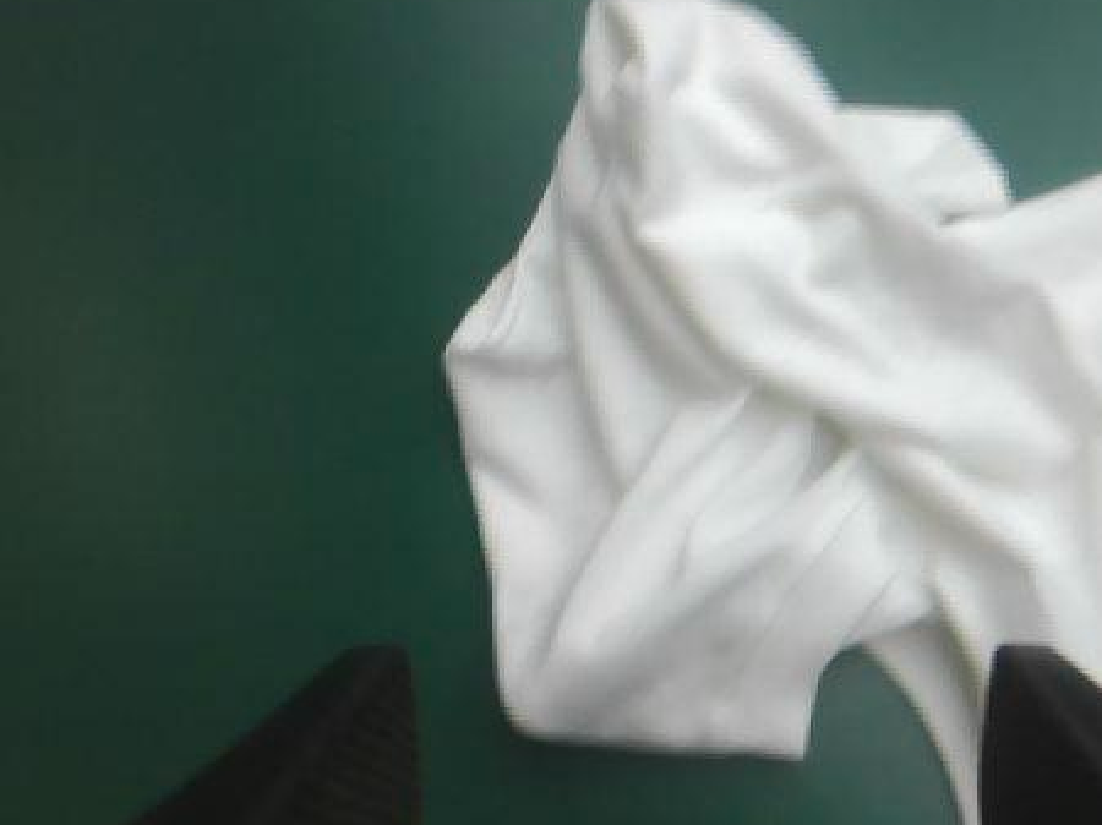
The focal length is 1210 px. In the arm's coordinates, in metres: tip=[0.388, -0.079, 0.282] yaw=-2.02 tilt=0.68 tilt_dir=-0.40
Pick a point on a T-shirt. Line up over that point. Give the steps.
T-shirt: at (806, 397)
Spot straight below the gripper: (740, 776)
Error right in the picture ≈ 0.022 m
Error up in the picture ≈ 0.101 m
Picture right, in the arm's axes = (cos(yaw), sin(yaw)) = (cos(-2.02), sin(-2.02)) = (-0.434, -0.901)
Picture up, in the arm's axes = (-sin(yaw), cos(yaw)) = (0.901, -0.434)
Move = error right × picture right + error up × picture up = 0.022 × (-0.434, -0.901) + 0.101 × (0.901, -0.434) = (0.081, -0.064) m
Goal = tip + move = (0.388, -0.079) + (0.081, -0.064) = (0.469, -0.143) m
Distance to move = √(0.081² + (-0.064)²) = 0.103 m
Lined up before the move (within 0.02 m)? 0.103 ≥ 0.02, so no
